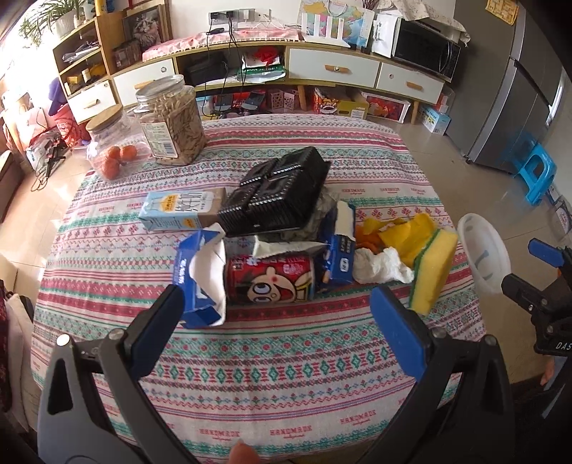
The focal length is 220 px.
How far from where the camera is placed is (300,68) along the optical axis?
2.803ft

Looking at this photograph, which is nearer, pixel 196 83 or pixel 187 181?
pixel 187 181

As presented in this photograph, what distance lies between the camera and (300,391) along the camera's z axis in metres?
0.173

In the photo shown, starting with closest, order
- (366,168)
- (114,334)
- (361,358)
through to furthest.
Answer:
(114,334)
(361,358)
(366,168)

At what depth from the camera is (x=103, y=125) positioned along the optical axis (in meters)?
0.261

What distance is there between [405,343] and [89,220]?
1.471 feet

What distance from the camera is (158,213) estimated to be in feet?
0.815

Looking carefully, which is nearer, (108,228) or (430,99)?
(108,228)

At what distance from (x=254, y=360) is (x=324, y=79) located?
3.764 ft

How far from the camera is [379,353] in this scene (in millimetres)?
193

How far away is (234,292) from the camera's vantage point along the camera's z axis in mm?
199

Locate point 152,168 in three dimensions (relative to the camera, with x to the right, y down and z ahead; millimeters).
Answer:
(-231, -105, 354)

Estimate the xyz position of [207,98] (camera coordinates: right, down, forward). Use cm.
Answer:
(-35.4, -64.3, 94.8)

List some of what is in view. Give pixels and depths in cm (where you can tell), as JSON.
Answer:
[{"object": "milk carton", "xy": [180, 210], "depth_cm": 25.0}, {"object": "red cartoon can", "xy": [268, 280], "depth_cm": 19.8}, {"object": "white crumpled tissue", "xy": [380, 266], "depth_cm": 21.1}, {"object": "black plastic tray", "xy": [275, 194], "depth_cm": 19.4}, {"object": "blue stool", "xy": [536, 171]}, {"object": "striped tablecloth", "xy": [271, 385], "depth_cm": 17.7}]

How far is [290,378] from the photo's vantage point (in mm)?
182

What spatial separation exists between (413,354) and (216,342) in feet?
0.634

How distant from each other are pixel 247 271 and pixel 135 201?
24.5 centimetres

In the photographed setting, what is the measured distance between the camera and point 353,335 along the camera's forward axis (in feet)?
0.683
